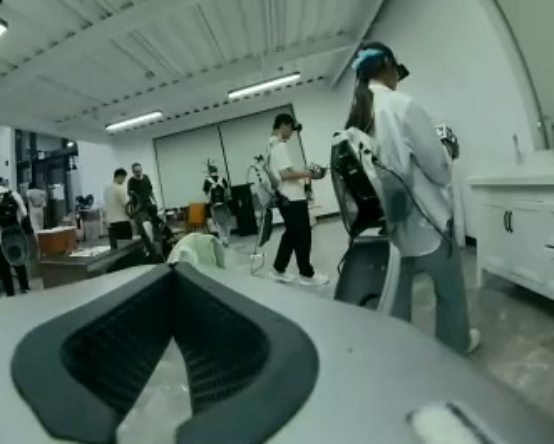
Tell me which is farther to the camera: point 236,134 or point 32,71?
point 236,134

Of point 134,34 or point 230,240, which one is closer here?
point 134,34

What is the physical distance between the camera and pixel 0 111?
79.56 inches

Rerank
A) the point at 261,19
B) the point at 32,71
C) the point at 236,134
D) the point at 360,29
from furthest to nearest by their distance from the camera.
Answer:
1. the point at 236,134
2. the point at 360,29
3. the point at 261,19
4. the point at 32,71

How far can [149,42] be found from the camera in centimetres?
209.0

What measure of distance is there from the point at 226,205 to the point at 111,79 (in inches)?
121.01

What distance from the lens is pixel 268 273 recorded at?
3186mm

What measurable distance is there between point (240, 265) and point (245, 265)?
6.9cm

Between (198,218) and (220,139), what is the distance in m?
1.77

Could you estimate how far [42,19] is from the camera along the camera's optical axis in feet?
3.47

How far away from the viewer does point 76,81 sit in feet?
7.44

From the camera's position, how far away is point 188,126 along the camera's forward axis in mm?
4650

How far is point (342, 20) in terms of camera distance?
2892 millimetres

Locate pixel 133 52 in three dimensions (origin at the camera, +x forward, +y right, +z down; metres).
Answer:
(2.156, -1.574, -1.931)

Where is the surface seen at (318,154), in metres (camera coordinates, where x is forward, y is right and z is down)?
(4.886, 0.821, -1.209)

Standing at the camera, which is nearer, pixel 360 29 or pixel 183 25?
pixel 183 25

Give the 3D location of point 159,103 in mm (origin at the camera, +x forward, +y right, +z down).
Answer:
(3503, -1833, -1897)

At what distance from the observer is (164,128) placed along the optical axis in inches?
180.06

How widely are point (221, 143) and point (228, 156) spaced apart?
30.4 cm

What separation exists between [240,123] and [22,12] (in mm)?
4122

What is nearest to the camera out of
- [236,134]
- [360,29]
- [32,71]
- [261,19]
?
[32,71]

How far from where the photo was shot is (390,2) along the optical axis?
7.594 feet

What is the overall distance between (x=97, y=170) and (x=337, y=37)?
210.12 inches
